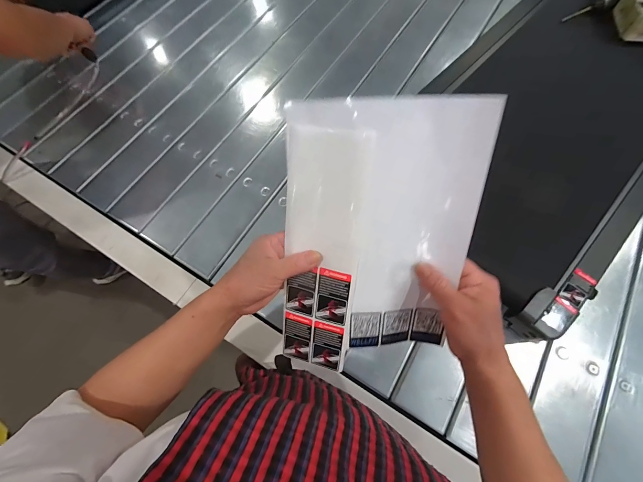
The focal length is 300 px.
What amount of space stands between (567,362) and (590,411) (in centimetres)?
7.7

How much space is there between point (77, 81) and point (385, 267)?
1097 millimetres

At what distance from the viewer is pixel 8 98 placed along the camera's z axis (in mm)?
851

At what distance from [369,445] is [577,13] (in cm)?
112.5

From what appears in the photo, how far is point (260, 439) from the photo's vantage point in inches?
8.17

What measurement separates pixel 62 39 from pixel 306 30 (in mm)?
644

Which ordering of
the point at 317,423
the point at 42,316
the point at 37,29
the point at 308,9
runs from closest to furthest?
the point at 317,423, the point at 37,29, the point at 308,9, the point at 42,316

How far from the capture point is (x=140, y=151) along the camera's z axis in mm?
747

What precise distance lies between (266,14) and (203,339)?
1058mm

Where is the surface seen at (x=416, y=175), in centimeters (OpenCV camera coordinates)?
(8.3, -5.8, 26.3)

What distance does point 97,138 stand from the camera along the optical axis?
30.98 inches

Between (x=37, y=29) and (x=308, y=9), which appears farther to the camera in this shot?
(x=308, y=9)

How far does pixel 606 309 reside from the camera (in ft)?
1.86

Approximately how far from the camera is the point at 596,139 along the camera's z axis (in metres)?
0.83

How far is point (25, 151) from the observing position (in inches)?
28.09

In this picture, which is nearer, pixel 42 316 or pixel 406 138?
pixel 406 138

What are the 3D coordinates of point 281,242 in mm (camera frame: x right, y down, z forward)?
(-42, 1, 313)

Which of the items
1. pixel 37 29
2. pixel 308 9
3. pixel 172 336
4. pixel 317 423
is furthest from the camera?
pixel 308 9

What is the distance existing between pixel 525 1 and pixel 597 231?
2.353ft

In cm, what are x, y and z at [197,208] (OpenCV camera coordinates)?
(-27.2, -7.2, 65.9)

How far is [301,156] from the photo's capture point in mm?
275

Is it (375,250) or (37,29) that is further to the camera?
(37,29)

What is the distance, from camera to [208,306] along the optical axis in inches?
11.68
